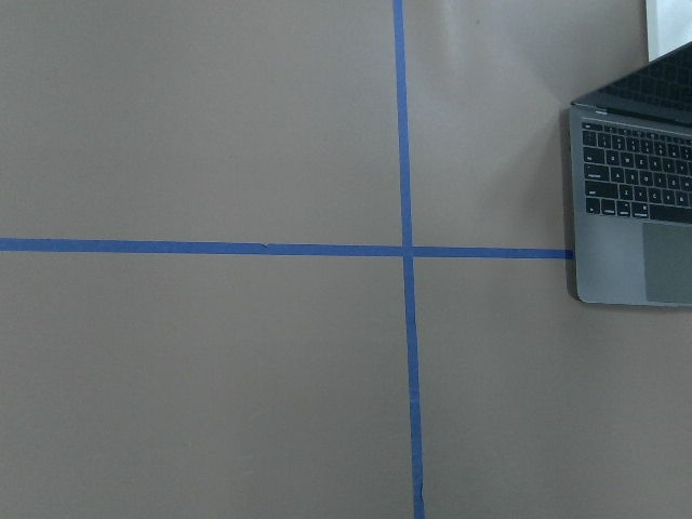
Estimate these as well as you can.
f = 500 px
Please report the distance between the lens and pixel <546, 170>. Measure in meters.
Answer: 0.523 meters.
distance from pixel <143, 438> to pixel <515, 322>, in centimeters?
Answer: 34.7 centimeters.
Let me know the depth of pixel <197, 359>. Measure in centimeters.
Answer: 41.1 centimeters.
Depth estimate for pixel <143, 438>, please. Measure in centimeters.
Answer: 39.3 centimeters.
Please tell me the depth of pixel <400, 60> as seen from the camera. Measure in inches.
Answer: 19.6 inches.
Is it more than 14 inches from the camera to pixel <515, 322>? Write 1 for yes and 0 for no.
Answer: 1
